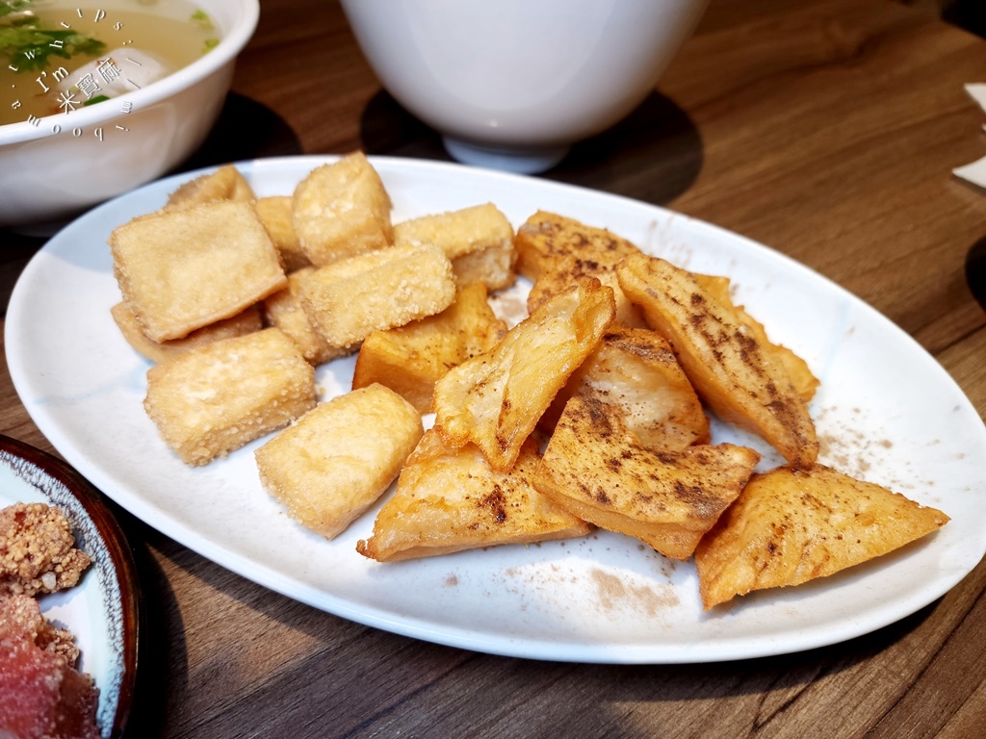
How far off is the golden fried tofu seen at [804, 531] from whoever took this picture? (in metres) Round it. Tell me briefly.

0.23 m.

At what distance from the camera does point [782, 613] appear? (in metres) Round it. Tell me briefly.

Depth: 0.23 m.

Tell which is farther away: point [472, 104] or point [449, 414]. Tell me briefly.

Point [472, 104] is the more distant one.

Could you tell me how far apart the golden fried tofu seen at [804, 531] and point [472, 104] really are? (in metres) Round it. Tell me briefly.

0.19 m

